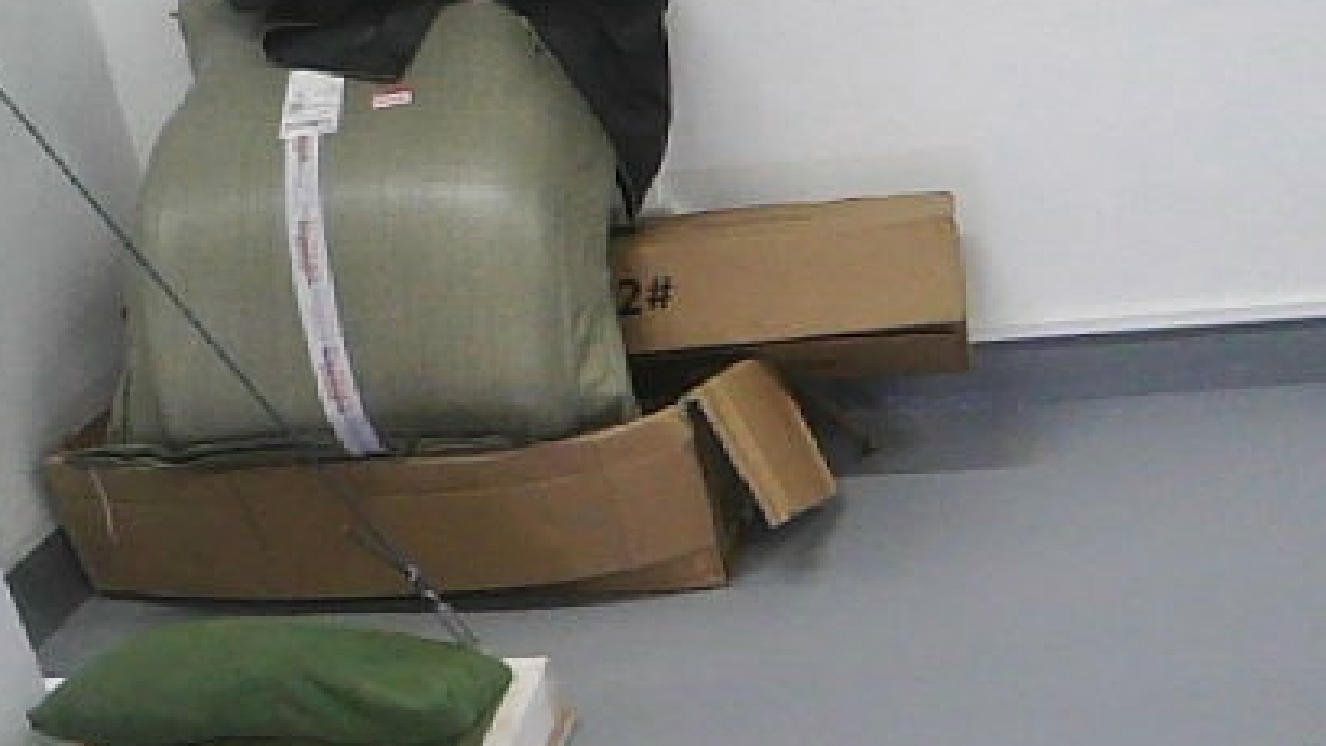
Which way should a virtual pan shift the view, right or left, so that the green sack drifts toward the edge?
right
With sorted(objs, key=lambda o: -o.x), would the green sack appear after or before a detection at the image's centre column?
after
